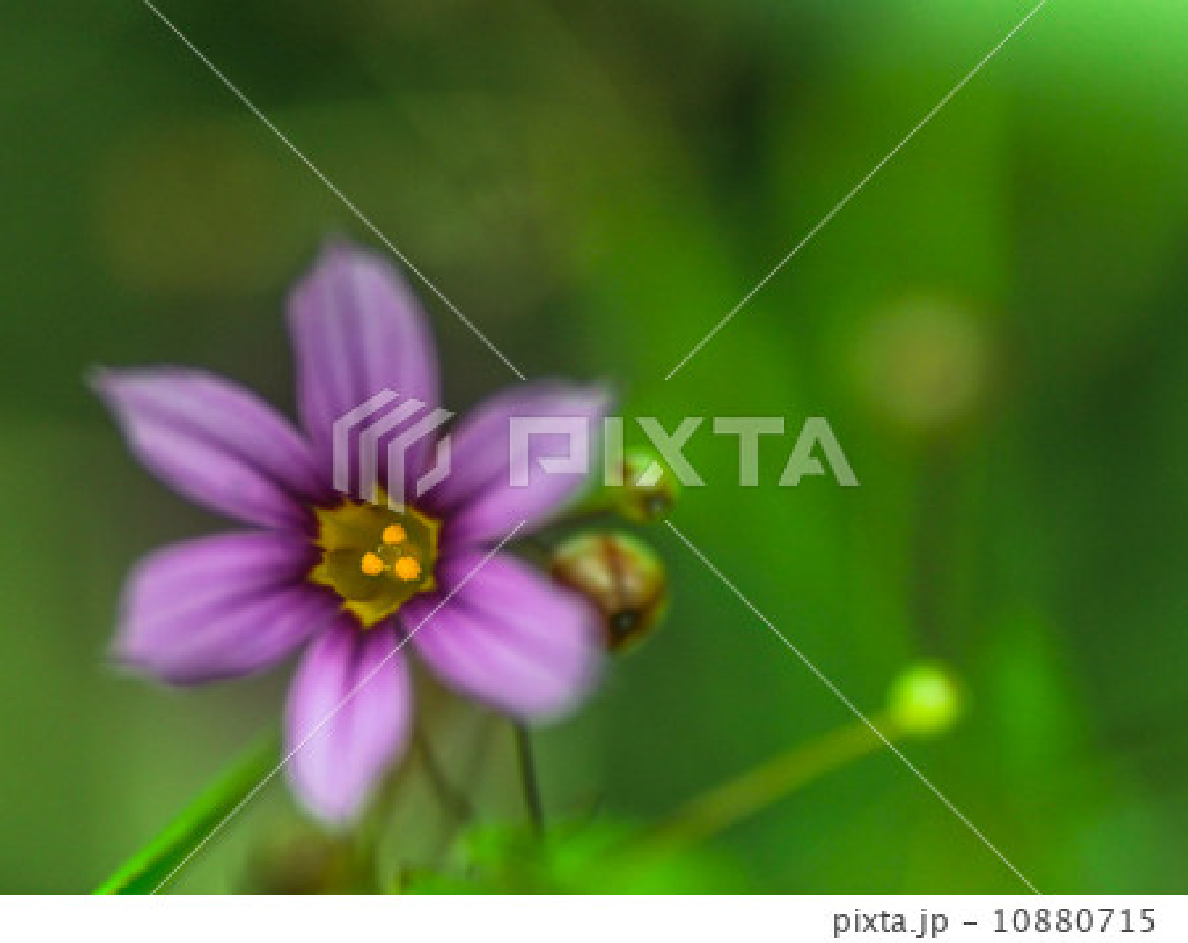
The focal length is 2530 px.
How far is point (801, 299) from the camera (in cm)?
9.2
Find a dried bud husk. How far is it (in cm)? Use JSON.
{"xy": [616, 582], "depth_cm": 7.0}
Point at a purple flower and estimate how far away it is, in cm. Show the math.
Position in the image: (349, 545)
Edges: (196, 371), (513, 714)
Size in the image = sqrt((513 - 196)^2 + (714 - 371)^2) = 467 px
Actual size: about 1.3 cm
Depth = focal length * actual size / size in the image = 2530 * 1.3 / 467 = 7.0 cm
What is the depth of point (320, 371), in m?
0.070
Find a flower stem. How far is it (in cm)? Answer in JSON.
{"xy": [764, 785], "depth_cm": 9.1}
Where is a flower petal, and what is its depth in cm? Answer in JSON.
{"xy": [357, 344], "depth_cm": 7.0}
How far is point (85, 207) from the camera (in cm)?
9.1
